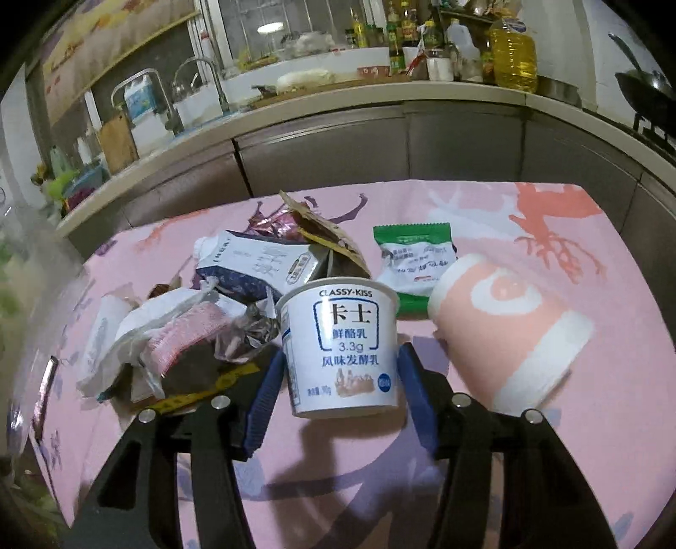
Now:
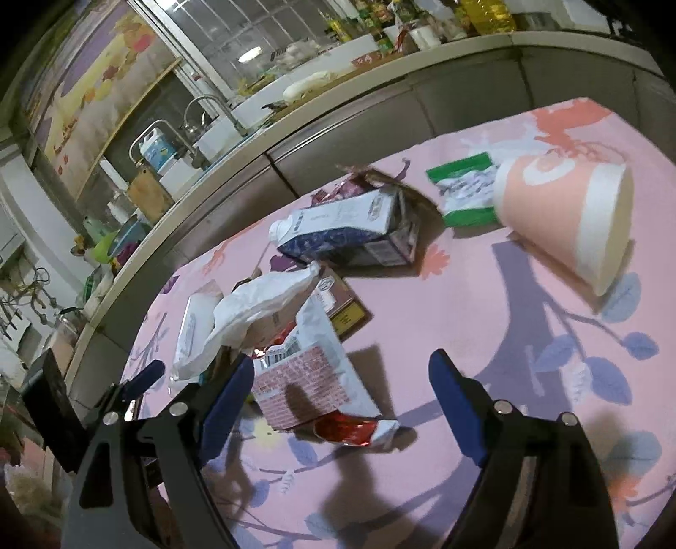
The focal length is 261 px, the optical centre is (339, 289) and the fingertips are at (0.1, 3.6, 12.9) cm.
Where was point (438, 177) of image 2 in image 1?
[384, 239]
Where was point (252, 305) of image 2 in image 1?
[151, 328]
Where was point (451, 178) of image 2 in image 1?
[397, 244]
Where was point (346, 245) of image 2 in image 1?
[258, 299]
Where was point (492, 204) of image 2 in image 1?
[429, 297]
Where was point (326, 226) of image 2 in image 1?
[245, 268]
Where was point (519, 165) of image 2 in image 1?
[471, 275]
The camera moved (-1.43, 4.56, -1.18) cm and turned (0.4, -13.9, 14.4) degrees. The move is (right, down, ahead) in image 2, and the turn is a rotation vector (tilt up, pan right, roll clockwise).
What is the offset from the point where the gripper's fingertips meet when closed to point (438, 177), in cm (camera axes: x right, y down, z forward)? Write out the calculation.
Same point in image 1: (384, 239)
Lens distortion: too large to triangulate
Depth by eye ~ 20.4 cm
Right of the camera ~ 8.8 cm
Down from the camera ~ -9.9 cm
Offset = (right, down, depth) - fingertips = (8.8, -9.9, 20.4) - (0.1, 3.6, 12.9) = (8.7, -13.5, 7.5) cm
Is that point where the fingertips would close? no
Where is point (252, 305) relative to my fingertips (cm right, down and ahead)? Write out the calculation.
Same point in image 1: (151, 328)
Lens distortion: too large to triangulate
Depth by eye ~ 18.3 cm
Right of the camera ~ -6.4 cm
Down from the camera ~ 1.2 cm
Offset = (right, down, depth) - fingertips = (-6.4, 1.2, 18.3) - (0.1, 3.6, 12.9) = (-6.5, -2.4, 5.4) cm
Is that point where the fingertips would close? no
